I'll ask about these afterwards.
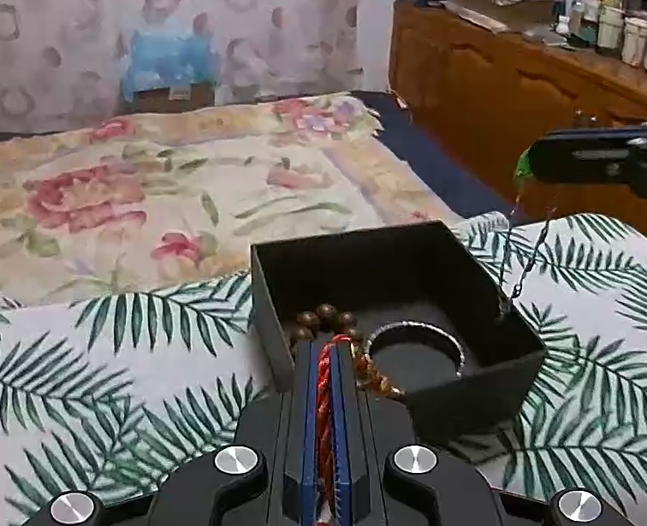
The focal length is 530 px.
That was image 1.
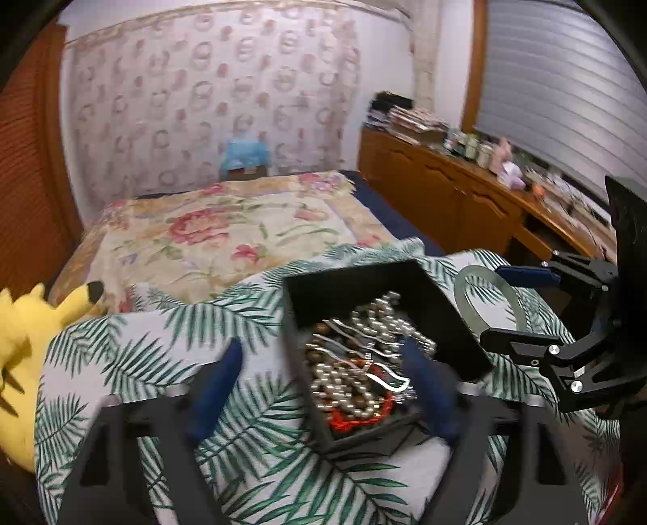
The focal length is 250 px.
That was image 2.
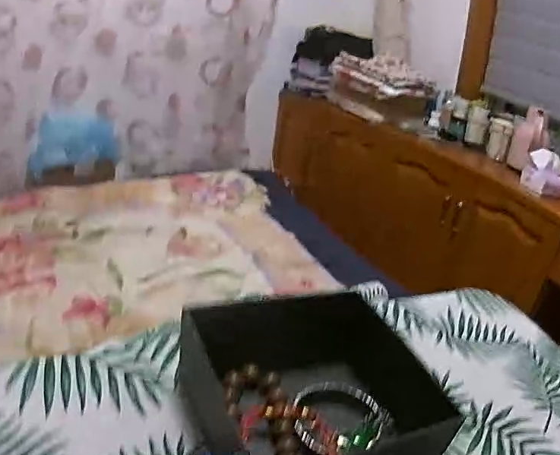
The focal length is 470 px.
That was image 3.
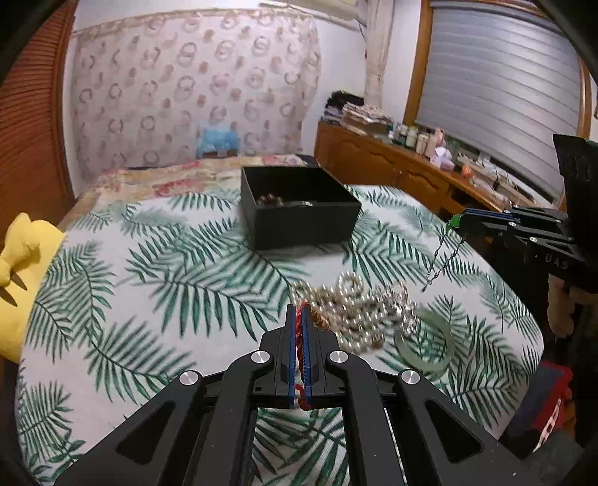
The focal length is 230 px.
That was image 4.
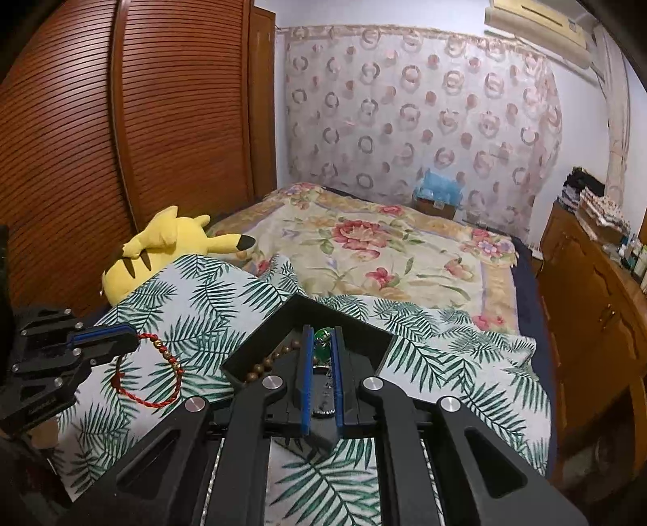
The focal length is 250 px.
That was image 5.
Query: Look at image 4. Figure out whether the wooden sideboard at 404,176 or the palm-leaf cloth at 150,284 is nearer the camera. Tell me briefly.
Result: The palm-leaf cloth is closest.
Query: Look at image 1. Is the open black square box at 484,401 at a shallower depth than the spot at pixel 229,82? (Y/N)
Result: Y
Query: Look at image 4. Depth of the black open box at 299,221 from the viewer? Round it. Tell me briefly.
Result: 25 cm from the camera.
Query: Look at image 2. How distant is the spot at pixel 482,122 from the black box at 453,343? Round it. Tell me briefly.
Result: About 189 cm.
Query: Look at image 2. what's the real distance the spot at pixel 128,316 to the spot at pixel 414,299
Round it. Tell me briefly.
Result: Roughly 30 cm.
